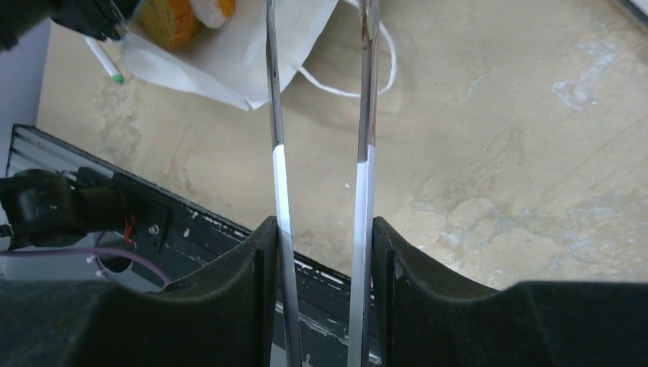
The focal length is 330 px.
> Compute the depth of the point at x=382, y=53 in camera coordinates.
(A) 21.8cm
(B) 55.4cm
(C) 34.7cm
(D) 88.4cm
(C)
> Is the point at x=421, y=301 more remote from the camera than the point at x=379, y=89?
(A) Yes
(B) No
(B)
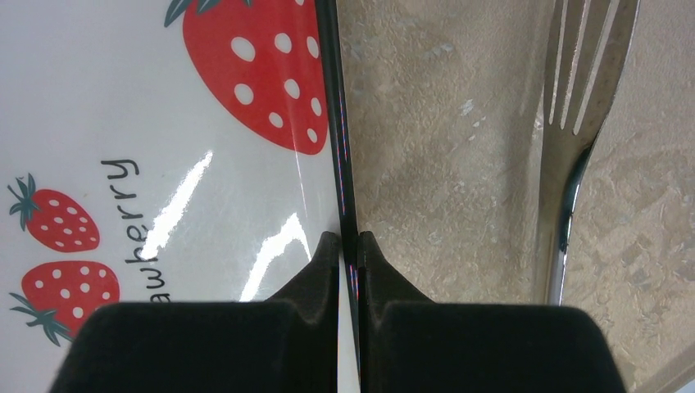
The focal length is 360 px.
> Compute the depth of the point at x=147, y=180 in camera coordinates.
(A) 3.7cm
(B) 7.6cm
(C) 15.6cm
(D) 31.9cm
(C)
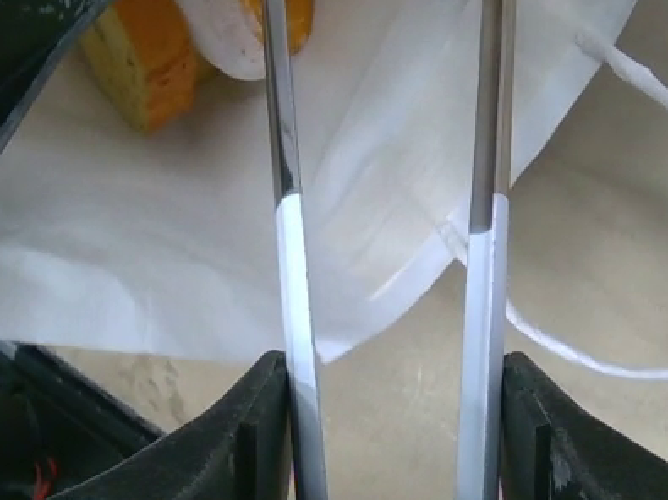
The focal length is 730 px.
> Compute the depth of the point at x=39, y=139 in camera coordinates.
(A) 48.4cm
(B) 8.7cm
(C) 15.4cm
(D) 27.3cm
(D)
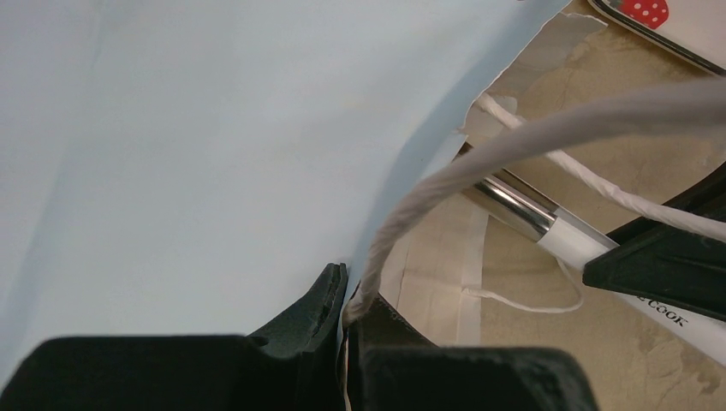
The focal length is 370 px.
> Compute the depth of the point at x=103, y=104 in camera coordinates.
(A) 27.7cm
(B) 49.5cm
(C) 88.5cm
(A)
